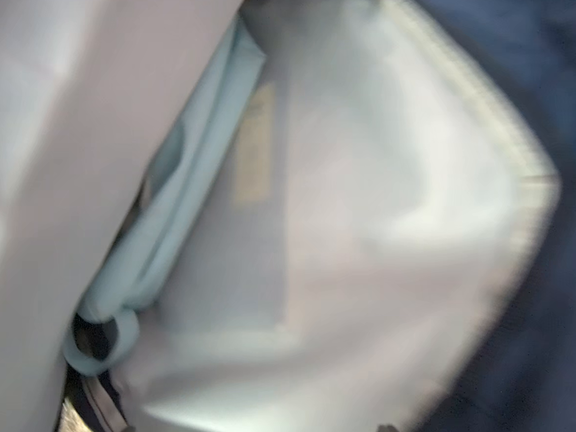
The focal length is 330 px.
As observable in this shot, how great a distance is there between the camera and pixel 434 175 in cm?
14.7

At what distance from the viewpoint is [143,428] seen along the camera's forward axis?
0.546 ft

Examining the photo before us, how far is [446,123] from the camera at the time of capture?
0.15 m

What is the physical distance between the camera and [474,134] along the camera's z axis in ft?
0.48

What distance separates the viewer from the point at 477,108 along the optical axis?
0.15 metres

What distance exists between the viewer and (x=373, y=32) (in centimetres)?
17.4

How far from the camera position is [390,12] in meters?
0.17
